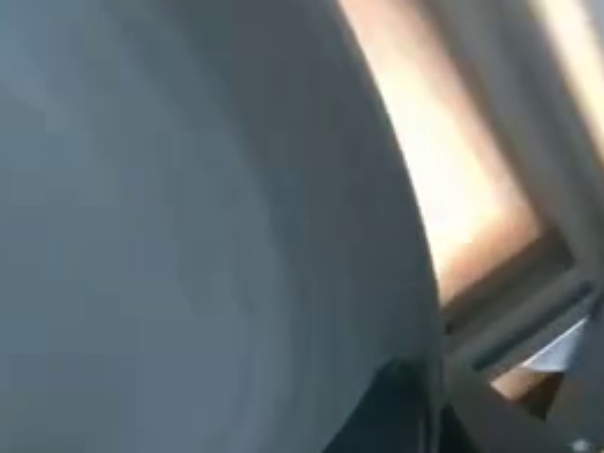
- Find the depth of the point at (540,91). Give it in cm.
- 19.1 cm
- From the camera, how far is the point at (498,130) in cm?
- 20.6 cm
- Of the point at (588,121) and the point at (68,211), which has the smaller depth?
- The point at (68,211)
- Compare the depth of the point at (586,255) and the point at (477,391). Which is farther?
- The point at (586,255)
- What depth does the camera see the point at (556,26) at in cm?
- 18.5 cm
